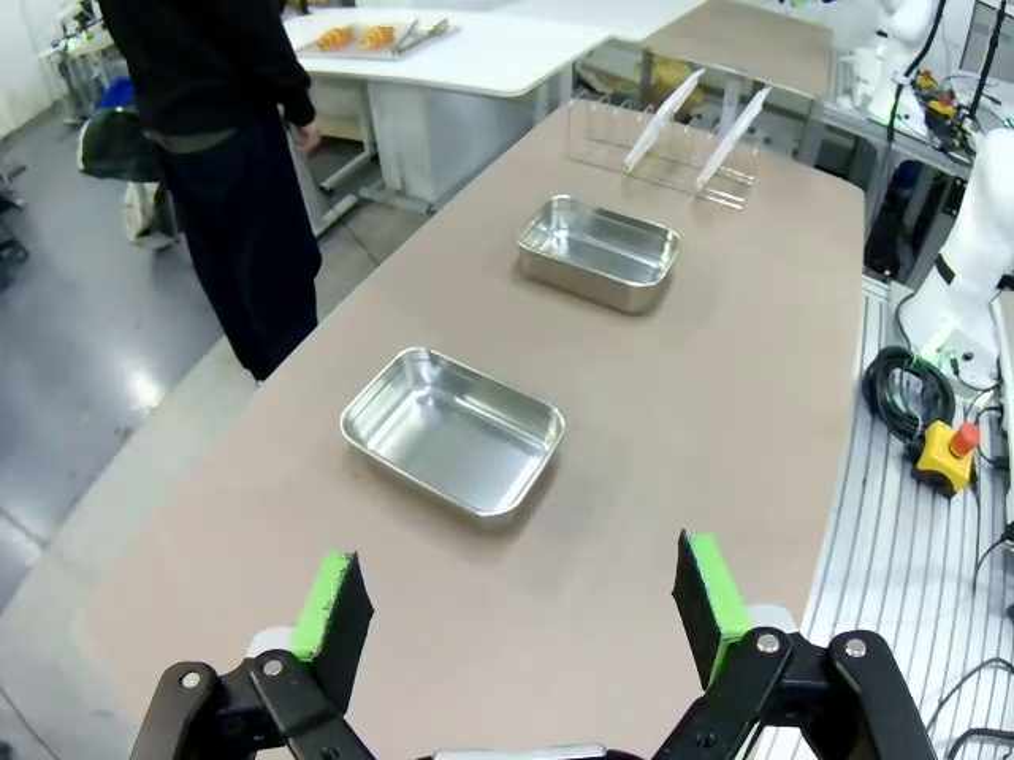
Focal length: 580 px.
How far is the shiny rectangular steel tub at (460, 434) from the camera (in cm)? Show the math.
True size ≈ 12.1 cm
Edges: (418, 485), (482, 373)
Size in pixels = √((482 − 418)² + (485 − 373)²) = 129 px
Distance = focal length × true size ÷ size in pixels = 580 × 12.1 ÷ 129 = 54.4 cm
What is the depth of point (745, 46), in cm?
163.1
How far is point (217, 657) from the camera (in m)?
0.416
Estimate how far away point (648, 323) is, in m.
0.653
